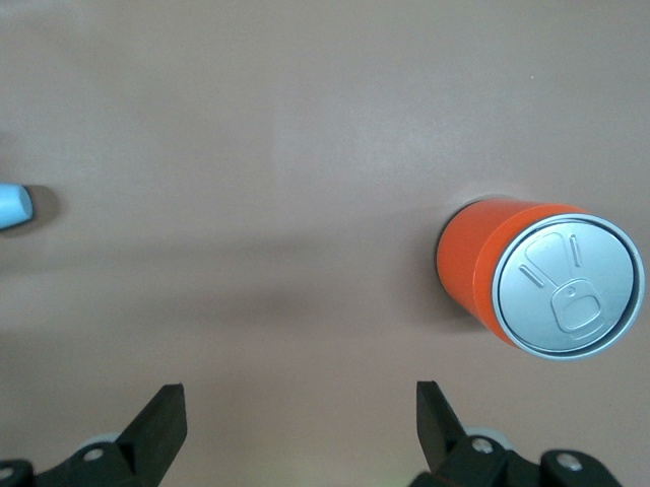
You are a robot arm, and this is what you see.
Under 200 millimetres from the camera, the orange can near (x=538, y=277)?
No

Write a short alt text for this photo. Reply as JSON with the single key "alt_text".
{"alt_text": "An orange can with a silver lid on a plain surface, with black gripper fingers below and a light blue object at the left edge"}

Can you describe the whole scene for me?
A camera looks down on a plain, greyish-beige surface with soft shadows and reflections. An orange can with a silver pull-tab lid sits on the right, and a light blue object pokes in from the left edge. Two black gripper fingers reach in from the bottom.

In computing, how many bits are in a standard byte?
Eight bits

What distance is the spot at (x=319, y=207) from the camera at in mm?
619 millimetres

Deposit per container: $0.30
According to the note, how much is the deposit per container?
$0.30

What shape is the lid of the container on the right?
Round

